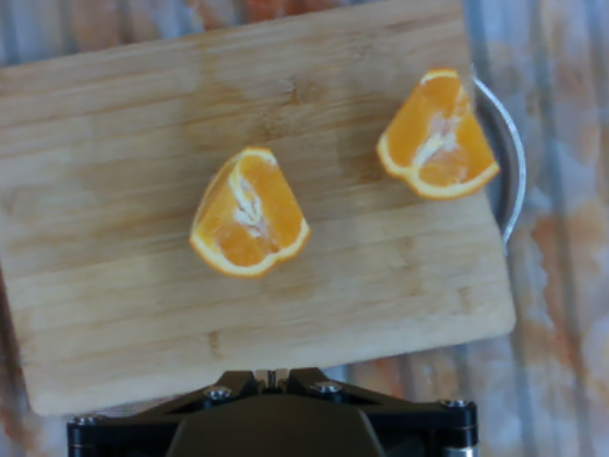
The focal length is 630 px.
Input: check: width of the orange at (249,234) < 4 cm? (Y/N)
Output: N.
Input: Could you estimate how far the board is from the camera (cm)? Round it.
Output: ~42 cm.
